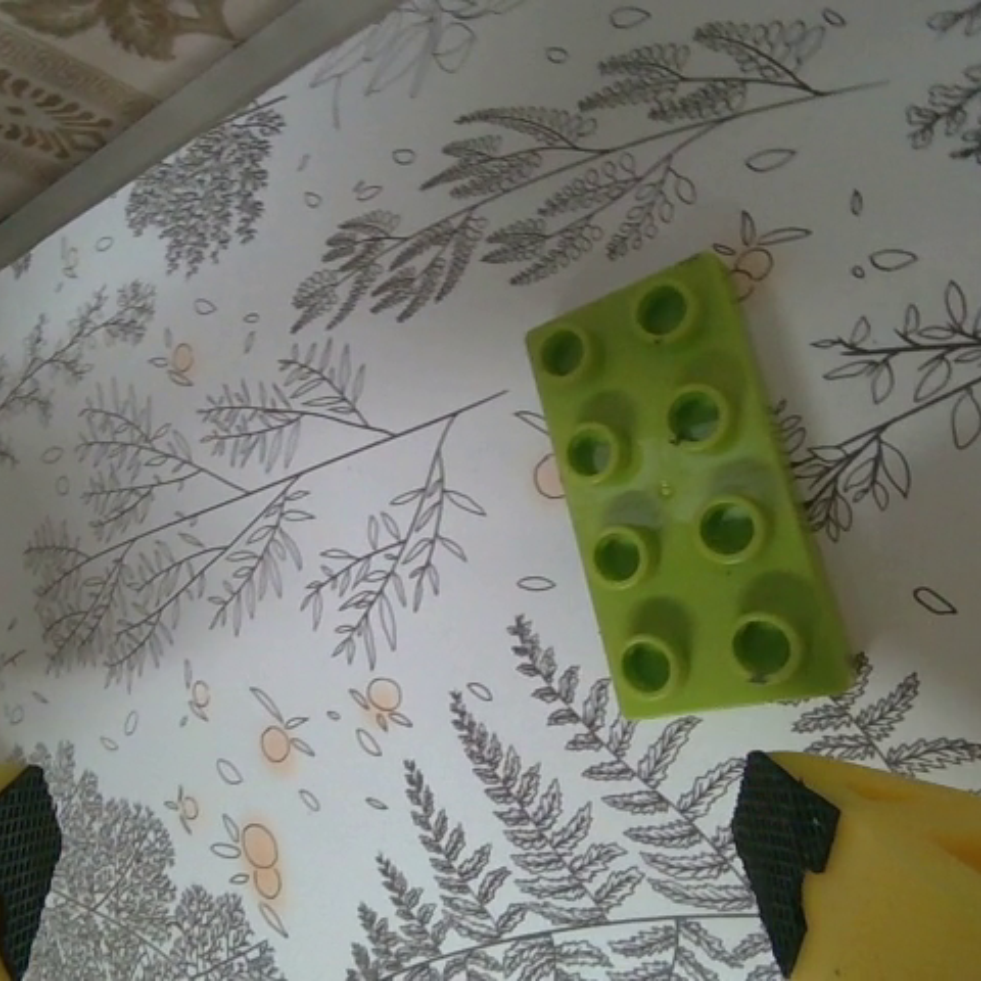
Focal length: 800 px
Tool tip up/down in camera frame to the lime green studded plastic brick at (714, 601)	up
the lime green studded plastic brick sideways correction	right by 4.5 centimeters
